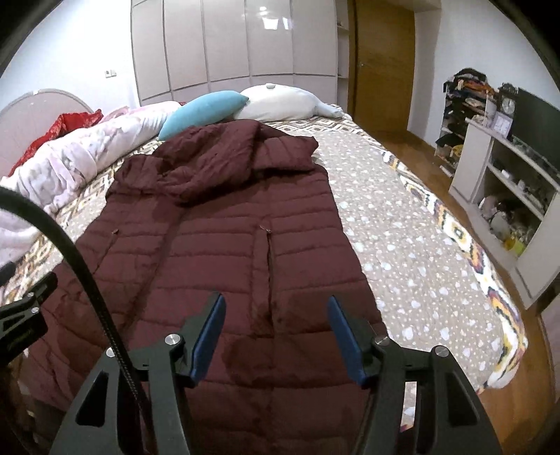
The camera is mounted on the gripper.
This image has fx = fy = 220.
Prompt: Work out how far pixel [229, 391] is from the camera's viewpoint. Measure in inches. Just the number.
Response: 5.6

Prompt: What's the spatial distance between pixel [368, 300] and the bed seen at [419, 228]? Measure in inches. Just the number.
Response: 7.7

